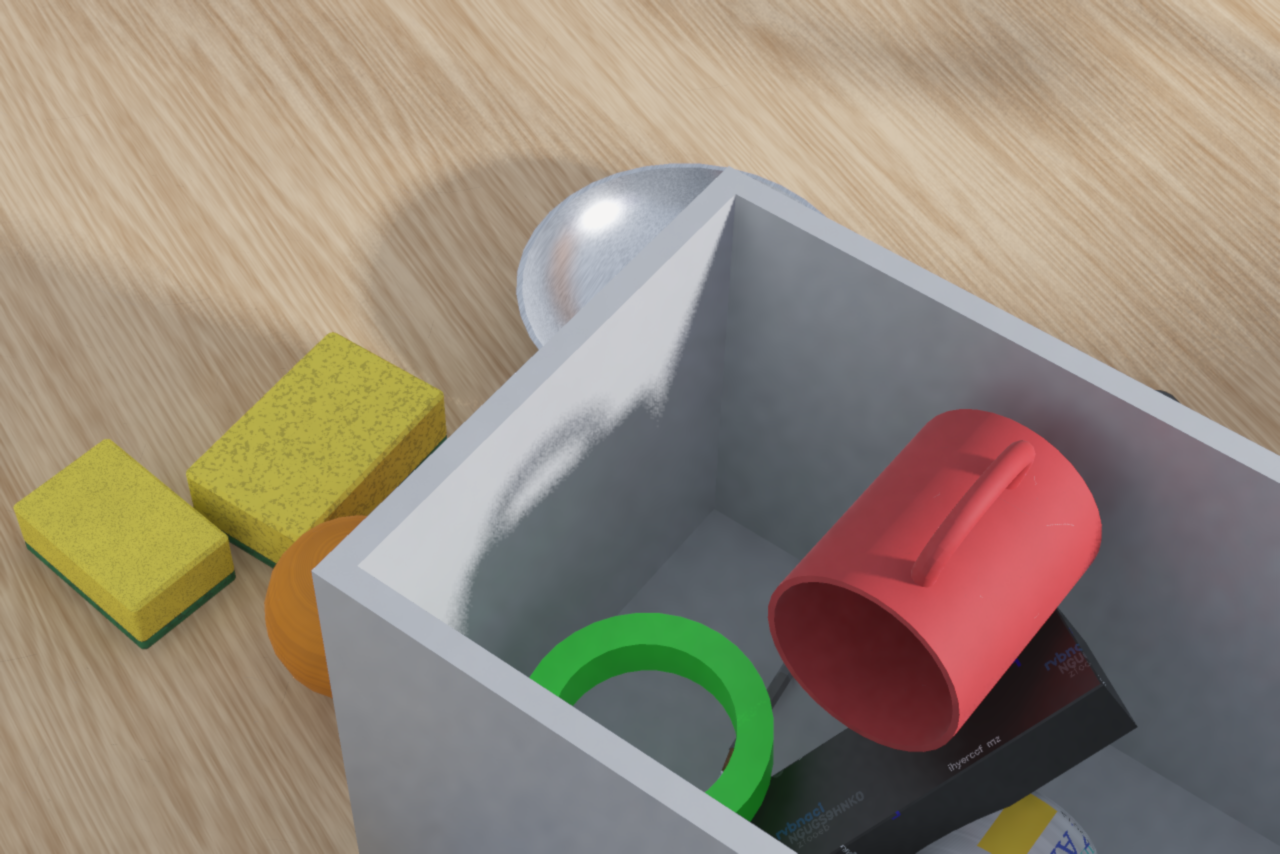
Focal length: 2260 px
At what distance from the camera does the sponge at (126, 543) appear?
104.7 centimetres.

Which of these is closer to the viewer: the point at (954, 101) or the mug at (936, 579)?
The mug at (936, 579).

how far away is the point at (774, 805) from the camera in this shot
92.1 centimetres.

